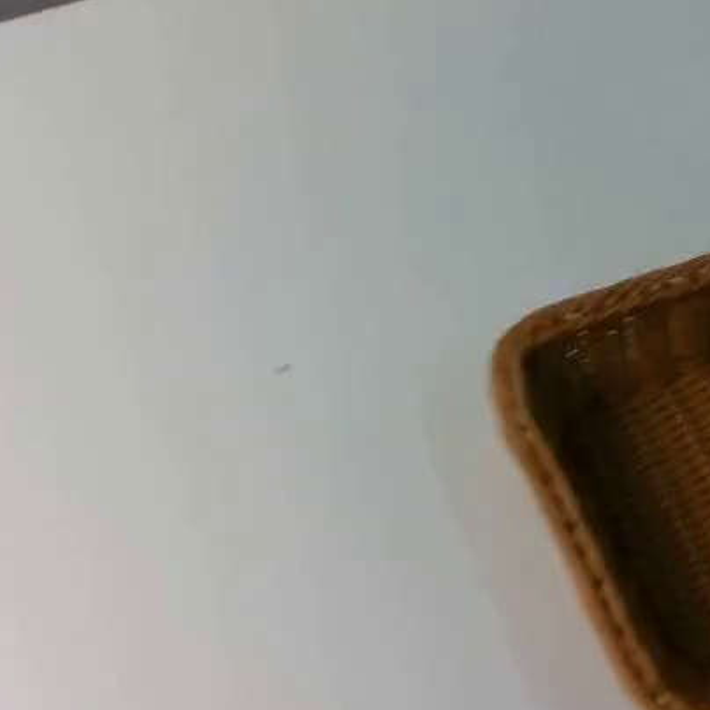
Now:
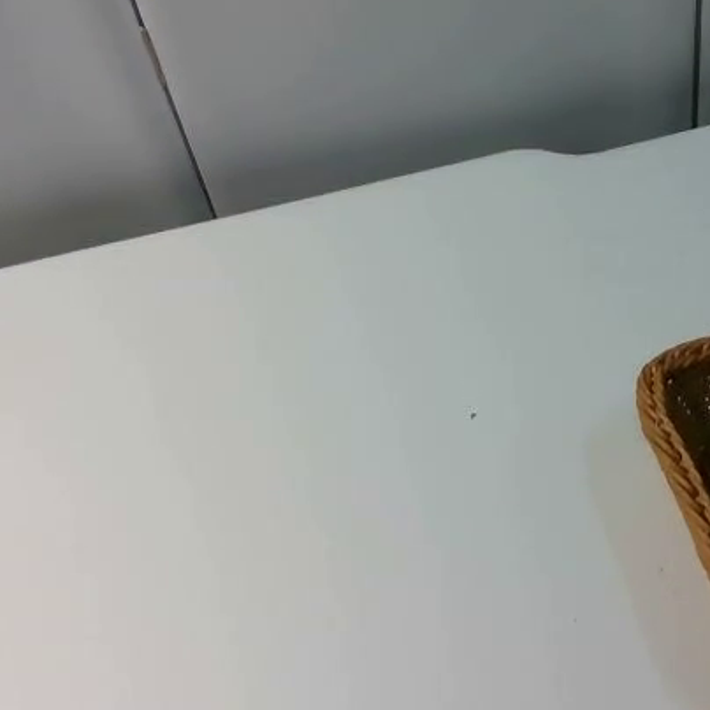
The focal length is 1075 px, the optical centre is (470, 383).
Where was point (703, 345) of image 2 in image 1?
[564, 312]
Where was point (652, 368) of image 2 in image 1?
[507, 349]
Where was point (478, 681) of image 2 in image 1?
out of view
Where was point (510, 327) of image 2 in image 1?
[318, 249]
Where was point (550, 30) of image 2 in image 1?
out of view
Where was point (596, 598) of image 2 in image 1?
[457, 625]
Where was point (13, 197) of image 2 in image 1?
out of view
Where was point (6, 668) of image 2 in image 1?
out of view
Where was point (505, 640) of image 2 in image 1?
[358, 691]
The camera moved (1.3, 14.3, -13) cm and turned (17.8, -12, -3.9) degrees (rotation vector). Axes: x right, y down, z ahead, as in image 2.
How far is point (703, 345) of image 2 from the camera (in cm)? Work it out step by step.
In image 1: (564, 312)
Lens distortion: small
With the camera's turn undone = (564, 312) rotated by (-17.8, 12, 3.9) degrees = (800, 672)
Shift in y = 672 - 345 = 327 px
Pixels from centre = 672 - 383 = 289 px
Depth = (focal length * move down - pixels from centre * move ahead) / shift = (1075 * 14.3 - 289 * (-13)) / 327 = (15372.5 - (-3757)) / 327 = 19129.5 / 327 = 58.5 cm
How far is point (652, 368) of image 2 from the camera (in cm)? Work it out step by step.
In image 1: (507, 349)
Lens distortion: small
With the camera's turn undone = (507, 349) rotated by (-17.8, 12, 3.9) degrees = (736, 707)
Shift in y = 707 - 368 = 339 px
Pixels from centre = 707 - 383 = 324 px
Depth = (focal length * move down - pixels from centre * move ahead) / shift = (1075 * 14.3 - 324 * (-13)) / 339 = (15372.5 - (-4212)) / 339 = 19584.5 / 339 = 57.8 cm
